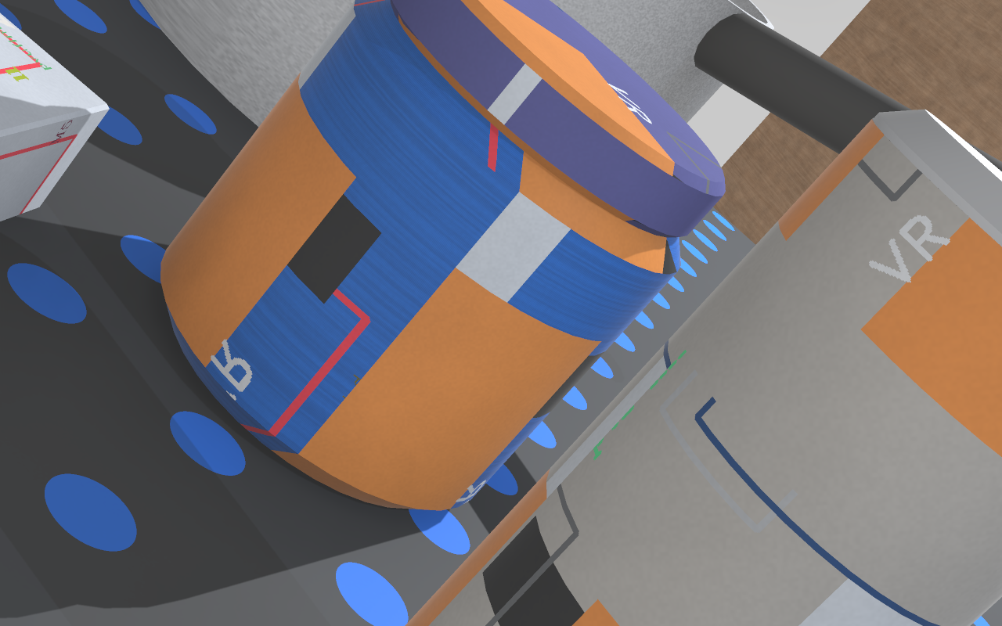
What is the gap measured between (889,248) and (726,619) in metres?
0.047

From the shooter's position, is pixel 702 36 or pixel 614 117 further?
pixel 702 36

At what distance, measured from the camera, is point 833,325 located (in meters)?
0.168

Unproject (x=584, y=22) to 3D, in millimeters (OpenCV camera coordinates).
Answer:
(24, -85, 427)

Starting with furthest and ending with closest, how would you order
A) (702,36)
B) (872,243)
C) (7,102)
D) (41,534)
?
(702,36), (7,102), (41,534), (872,243)

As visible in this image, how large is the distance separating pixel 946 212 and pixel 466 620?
81mm

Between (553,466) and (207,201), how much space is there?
0.135 meters

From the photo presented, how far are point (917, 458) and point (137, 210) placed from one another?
0.223 m

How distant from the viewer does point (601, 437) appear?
0.190 metres

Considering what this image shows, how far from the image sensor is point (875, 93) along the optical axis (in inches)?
16.84

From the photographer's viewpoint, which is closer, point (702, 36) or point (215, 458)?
point (215, 458)

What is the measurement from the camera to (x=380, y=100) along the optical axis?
0.896 feet

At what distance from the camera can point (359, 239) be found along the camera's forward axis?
0.275m

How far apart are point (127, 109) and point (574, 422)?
15.2 centimetres

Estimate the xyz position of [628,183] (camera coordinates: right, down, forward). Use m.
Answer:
(0.024, -0.024, 0.273)

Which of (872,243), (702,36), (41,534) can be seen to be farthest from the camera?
(702,36)

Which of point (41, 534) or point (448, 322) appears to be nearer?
point (41, 534)

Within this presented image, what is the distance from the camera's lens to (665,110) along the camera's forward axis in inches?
12.69

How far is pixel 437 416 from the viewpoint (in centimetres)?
28.8

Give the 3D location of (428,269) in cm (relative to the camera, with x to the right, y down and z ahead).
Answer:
(-1.4, -0.8, 27.3)

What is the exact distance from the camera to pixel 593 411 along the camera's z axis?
44.3 cm

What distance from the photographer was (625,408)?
189mm
